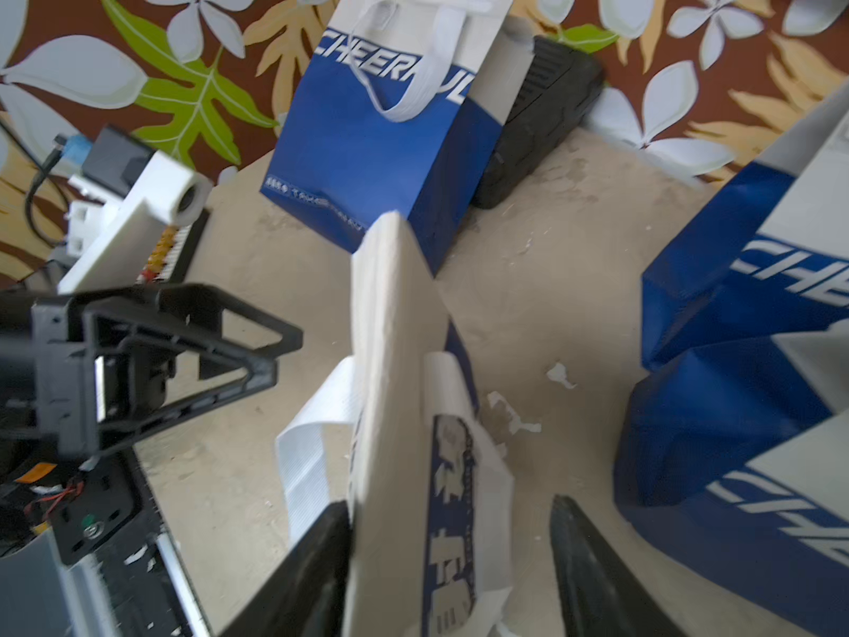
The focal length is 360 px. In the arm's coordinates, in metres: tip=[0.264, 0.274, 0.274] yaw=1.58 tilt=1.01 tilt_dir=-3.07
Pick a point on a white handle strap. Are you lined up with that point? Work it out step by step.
White handle strap: at (433, 65)
Going straight down, the gripper lands at: (473, 540)
Gap right in the picture ≈ -0.023 m
Gap up in the picture ≈ 0.343 m
Picture right, in the arm's axes = (cos(yaw), sin(yaw)) = (cos(1.58), sin(1.58)) = (-0.009, 1.000)
Picture up, in the arm's axes = (-sin(yaw), cos(yaw)) = (-1.000, -0.009)
Move = gap right · picture right + gap up · picture up = -0.023 · (-0.009, 1.000) + 0.343 · (-1.000, -0.009) = (-0.343, -0.026) m
Goal = tip + move = (0.264, 0.274) + (-0.343, -0.026) = (-0.079, 0.248) m
Distance to move = √((-0.343)² + (-0.026)²) = 0.344 m
Lined up (within 0.02 m)? 0.344 ≥ 0.02, so no
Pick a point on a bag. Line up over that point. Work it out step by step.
Bag: at (366, 157)
Going straight down, the gripper lands at: (473, 540)
Gap right in the picture ≈ -0.094 m
Gap up in the picture ≈ 0.298 m
Picture right, in the arm's axes = (cos(yaw), sin(yaw)) = (cos(1.58), sin(1.58)) = (-0.009, 1.000)
Picture up, in the arm's axes = (-sin(yaw), cos(yaw)) = (-1.000, -0.009)
Move = gap right · picture right + gap up · picture up = -0.094 · (-0.009, 1.000) + 0.298 · (-1.000, -0.009) = (-0.297, -0.097) m
Goal = tip + move = (0.264, 0.274) + (-0.297, -0.097) = (-0.033, 0.177) m
Distance to move = √((-0.297)² + (-0.097)²) = 0.312 m
Lined up to begin with (within 0.02 m)? 0.312 ≥ 0.02, so no
